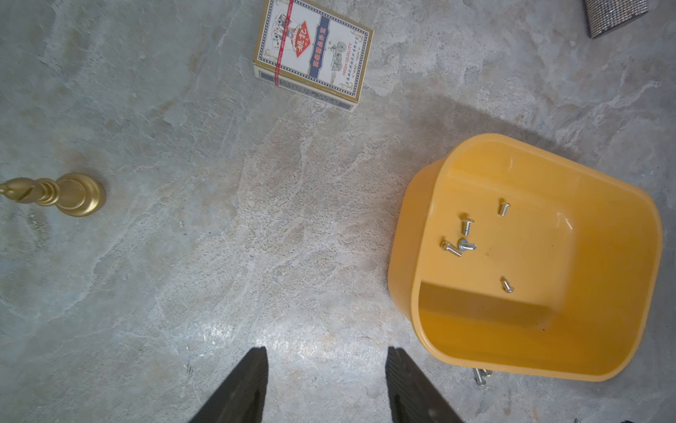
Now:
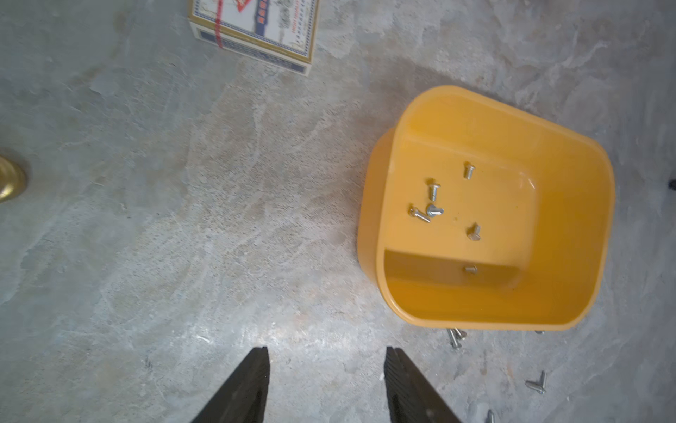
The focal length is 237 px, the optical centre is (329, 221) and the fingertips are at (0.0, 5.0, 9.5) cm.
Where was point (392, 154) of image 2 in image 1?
[433, 194]
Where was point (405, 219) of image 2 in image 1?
[436, 252]
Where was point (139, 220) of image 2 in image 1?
[193, 237]
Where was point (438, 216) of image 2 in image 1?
[470, 251]
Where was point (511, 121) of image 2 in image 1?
[553, 167]
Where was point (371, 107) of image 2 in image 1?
[410, 142]
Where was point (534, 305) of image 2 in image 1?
[567, 351]
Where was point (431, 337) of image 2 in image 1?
[455, 370]
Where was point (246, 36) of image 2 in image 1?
[301, 78]
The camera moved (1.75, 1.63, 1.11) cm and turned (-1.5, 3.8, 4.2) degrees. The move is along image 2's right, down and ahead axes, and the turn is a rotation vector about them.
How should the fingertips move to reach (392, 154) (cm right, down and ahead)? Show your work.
Match in image 1: (433, 194)
Lens distortion: small, but non-square pixels can throw off triangulation
Estimated depth: about 15.5 cm
Right of the camera: about 4.1 cm
Down from the camera: about -4.1 cm
From the fingertips = (right, down, depth) - fingertips = (4.1, -4.1, 15.5) - (0.0, 5.0, 9.5) = (4.1, -9.1, 6.0) cm
Would closing now pinch that exact spot? no
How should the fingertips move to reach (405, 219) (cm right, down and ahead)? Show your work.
Match in image 1: (436, 252)
Lens distortion: small, but non-square pixels can throw off triangulation
Estimated depth: about 23.1 cm
Right of the camera = (x - centre x) * depth / focal length = (405 - 329) * 23.1 / 237 = 7.4 cm
Down from the camera = (y - centre y) * depth / focal length = (219 - 221) * 23.1 / 237 = -0.2 cm
From the fingertips = (right, down, depth) - fingertips = (7.4, -0.2, 23.1) - (0.0, 5.0, 9.5) = (7.4, -5.2, 13.6) cm
Would closing now pinch that exact spot? no
